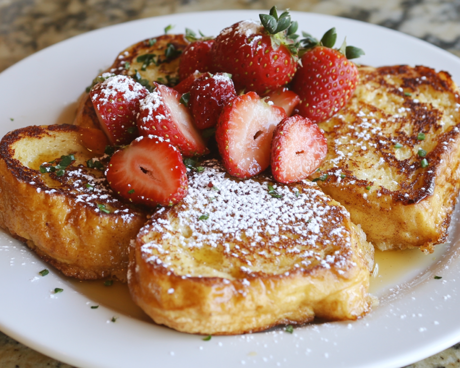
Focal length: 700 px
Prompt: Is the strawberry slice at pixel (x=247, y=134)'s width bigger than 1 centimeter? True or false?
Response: true

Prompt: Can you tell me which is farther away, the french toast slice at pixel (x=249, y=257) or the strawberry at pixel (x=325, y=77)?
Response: strawberry

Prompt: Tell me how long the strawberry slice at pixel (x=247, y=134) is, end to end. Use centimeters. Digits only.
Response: 3.9

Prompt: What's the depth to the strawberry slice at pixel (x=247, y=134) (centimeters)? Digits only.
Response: 31.3

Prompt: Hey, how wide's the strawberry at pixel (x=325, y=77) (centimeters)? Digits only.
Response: 2.9

